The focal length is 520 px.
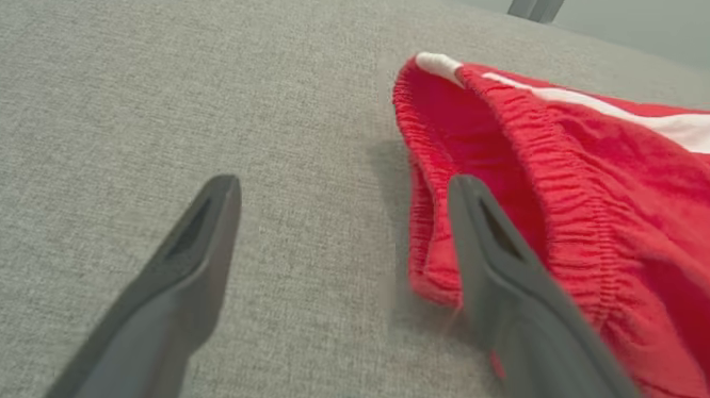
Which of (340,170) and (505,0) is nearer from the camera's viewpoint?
(340,170)

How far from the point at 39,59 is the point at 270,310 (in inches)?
5.65

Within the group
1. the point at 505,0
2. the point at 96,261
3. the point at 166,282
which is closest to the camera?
the point at 166,282

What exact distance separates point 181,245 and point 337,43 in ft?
0.647

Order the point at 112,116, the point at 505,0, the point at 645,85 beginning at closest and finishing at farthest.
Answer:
the point at 112,116 < the point at 645,85 < the point at 505,0

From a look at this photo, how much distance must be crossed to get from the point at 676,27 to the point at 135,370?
776 mm

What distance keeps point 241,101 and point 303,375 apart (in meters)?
0.116

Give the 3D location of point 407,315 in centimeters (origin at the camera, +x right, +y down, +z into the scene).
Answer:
(1.7, 3.6, 16.6)

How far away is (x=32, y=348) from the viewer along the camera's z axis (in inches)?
5.19

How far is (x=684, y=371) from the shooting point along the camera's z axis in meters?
0.160

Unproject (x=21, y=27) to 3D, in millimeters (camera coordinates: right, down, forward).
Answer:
(-144, -74, 213)

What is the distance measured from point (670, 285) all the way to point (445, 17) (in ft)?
0.727

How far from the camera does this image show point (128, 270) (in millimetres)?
152

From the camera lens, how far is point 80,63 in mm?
205

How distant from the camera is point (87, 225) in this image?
0.158 meters

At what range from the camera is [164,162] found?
0.181 m

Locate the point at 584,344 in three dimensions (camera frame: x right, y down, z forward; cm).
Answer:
(3.1, 2.0, 7.4)

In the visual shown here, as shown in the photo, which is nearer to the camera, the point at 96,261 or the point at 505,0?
the point at 96,261

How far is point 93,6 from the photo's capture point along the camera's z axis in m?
0.234

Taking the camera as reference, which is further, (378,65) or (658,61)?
(658,61)

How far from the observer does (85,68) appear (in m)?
0.204

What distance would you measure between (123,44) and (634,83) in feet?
0.943

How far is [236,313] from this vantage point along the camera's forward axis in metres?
0.152
